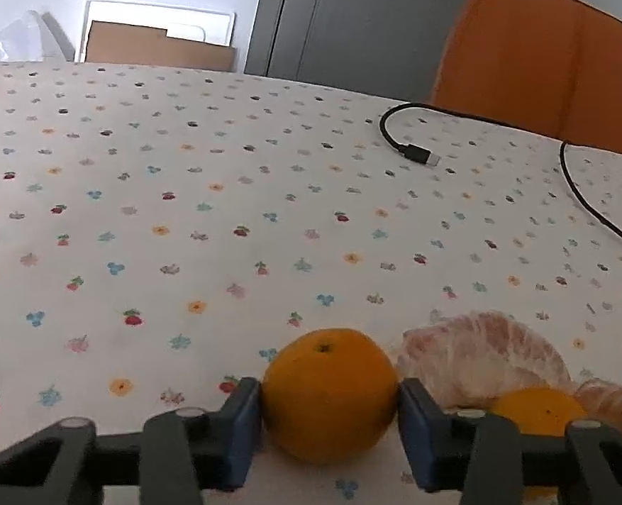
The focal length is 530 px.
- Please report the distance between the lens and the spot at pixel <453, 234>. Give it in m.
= 0.287
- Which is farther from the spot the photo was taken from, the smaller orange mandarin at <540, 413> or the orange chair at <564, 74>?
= orange chair
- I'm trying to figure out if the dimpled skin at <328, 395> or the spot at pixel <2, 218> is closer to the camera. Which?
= dimpled skin at <328, 395>
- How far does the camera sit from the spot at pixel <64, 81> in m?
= 0.347
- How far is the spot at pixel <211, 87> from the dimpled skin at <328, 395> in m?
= 0.309
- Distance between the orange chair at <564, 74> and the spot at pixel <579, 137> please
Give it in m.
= 0.095
